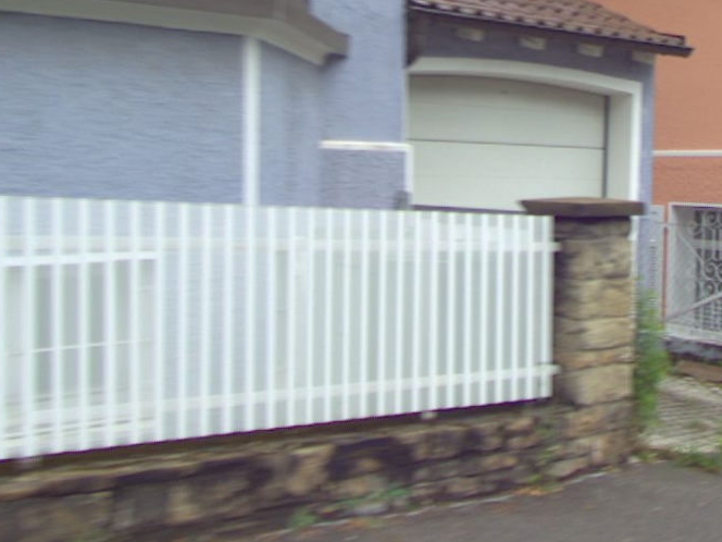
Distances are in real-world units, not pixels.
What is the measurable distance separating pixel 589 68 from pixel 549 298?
11.6ft

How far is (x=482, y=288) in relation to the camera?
5.13 metres

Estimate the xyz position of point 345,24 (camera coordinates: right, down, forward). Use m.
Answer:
(-0.09, -1.48, 6.74)

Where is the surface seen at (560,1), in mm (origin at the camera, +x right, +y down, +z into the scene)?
(1672, -2165, 8849)

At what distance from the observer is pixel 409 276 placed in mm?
4965

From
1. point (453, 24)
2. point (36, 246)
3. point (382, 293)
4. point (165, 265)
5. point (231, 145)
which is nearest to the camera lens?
point (36, 246)

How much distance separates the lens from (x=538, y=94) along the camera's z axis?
335 inches

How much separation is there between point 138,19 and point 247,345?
60.7 inches

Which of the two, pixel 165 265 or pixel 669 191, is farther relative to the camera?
pixel 669 191

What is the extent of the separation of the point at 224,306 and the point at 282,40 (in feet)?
6.20

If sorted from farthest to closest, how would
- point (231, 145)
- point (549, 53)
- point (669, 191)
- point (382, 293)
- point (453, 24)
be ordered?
point (669, 191) → point (549, 53) → point (453, 24) → point (231, 145) → point (382, 293)

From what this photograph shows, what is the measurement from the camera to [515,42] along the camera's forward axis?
7.95m

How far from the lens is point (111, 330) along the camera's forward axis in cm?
422

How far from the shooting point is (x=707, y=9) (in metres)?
11.9

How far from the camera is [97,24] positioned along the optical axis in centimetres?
472

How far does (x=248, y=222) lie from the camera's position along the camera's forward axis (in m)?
5.22

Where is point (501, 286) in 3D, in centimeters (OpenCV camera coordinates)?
(70, 7, 523)

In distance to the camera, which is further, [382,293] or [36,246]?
[382,293]

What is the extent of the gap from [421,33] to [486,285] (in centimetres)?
239

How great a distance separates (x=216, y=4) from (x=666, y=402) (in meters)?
4.08

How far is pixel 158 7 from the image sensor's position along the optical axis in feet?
16.2

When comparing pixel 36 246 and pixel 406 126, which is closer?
pixel 36 246

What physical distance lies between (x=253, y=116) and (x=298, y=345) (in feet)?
4.09
